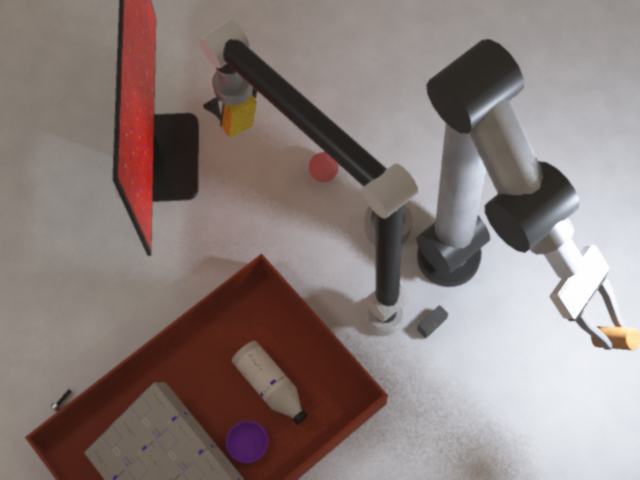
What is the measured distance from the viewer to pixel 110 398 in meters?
2.160

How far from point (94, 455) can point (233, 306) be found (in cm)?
42.0

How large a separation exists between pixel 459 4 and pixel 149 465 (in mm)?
1301

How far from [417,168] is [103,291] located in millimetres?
744

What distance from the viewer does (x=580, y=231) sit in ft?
7.503

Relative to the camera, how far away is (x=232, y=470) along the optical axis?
200.6 centimetres

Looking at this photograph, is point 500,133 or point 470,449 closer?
point 500,133

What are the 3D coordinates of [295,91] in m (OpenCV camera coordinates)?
(-0.042, -0.254, 1.790)

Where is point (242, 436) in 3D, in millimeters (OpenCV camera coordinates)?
(-157, 398, 2121)

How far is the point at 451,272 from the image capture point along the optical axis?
214.2 cm

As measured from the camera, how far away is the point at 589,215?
7.550 feet

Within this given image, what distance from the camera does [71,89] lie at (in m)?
2.450

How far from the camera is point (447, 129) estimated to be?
1751 mm

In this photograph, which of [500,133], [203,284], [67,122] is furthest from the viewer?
[67,122]

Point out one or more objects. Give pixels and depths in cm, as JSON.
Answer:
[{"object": "ball", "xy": [323, 167], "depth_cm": 228.9}, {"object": "bottle", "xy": [269, 381], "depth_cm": 210.1}]

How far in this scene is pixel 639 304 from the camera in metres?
2.220

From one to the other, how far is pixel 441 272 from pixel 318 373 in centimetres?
33.1

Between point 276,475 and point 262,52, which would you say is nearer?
point 276,475
